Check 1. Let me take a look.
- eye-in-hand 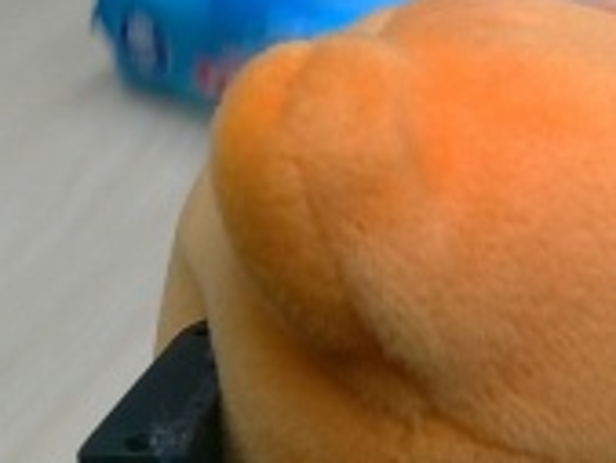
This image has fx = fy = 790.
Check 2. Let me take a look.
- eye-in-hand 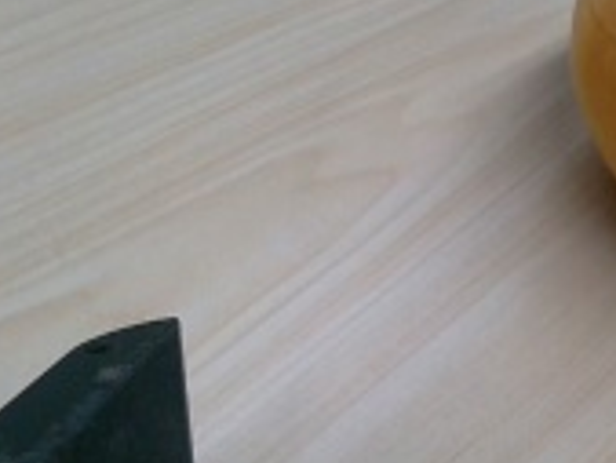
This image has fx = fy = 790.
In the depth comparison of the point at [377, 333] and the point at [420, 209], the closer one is the point at [377, 333].
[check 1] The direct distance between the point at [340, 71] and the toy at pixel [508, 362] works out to 0.029m.
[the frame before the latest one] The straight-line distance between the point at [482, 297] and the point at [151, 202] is 0.288m.
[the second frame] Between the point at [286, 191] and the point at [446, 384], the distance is 0.076m.
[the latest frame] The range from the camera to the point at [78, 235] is 0.214m.
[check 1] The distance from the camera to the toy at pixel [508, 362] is 0.061m.
